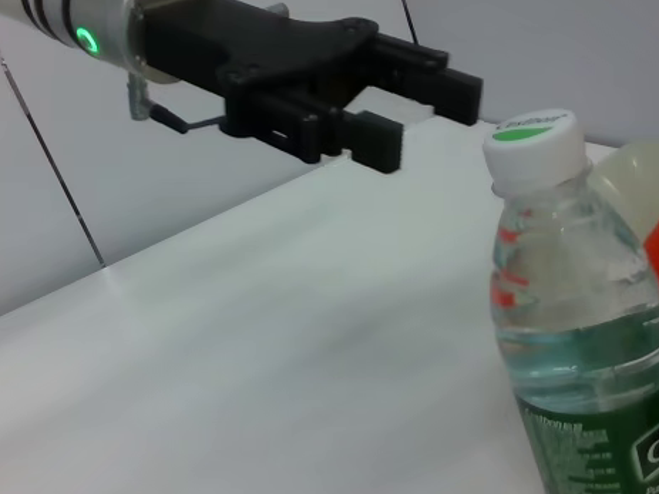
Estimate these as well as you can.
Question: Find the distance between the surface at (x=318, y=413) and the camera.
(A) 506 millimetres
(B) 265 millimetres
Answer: A

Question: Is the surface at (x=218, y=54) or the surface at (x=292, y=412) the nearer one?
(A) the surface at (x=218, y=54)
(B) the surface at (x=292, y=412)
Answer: A

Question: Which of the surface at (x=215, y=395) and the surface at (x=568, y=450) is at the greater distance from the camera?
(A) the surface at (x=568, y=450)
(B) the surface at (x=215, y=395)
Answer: B

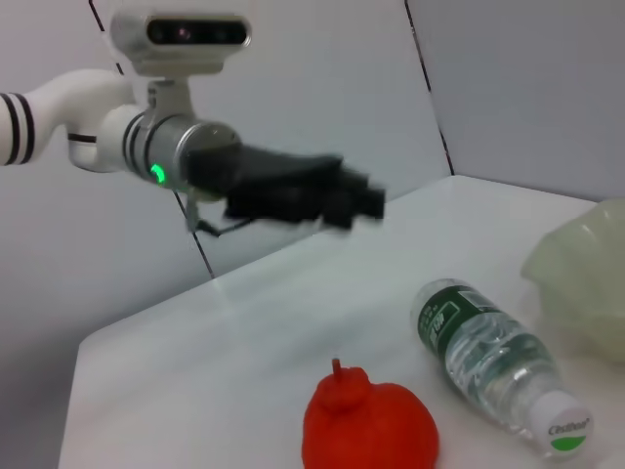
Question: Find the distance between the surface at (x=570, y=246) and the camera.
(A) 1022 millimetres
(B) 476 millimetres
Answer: B

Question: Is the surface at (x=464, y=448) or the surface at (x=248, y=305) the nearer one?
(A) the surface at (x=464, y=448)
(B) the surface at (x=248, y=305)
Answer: A

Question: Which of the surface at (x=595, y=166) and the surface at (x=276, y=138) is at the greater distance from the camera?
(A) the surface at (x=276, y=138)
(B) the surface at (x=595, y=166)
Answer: A

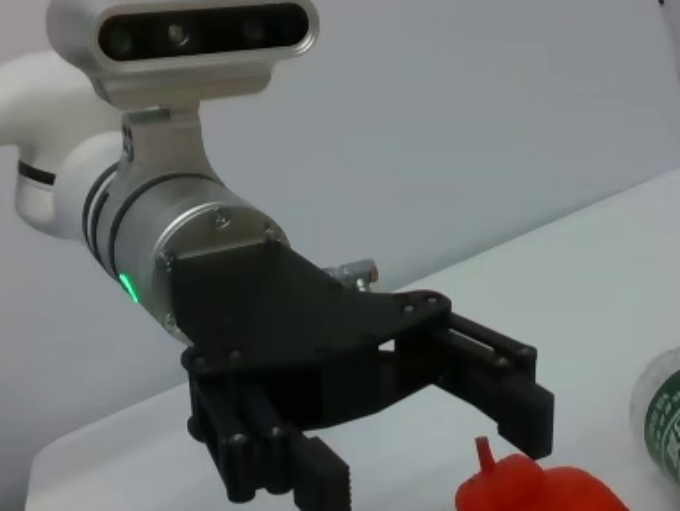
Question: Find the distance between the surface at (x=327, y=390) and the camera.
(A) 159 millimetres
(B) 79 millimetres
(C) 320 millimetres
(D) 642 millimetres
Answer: C

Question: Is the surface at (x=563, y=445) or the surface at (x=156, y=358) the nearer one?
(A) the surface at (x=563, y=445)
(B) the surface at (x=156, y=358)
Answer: A

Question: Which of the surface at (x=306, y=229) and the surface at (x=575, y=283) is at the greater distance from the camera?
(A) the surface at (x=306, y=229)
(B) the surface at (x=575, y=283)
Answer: A

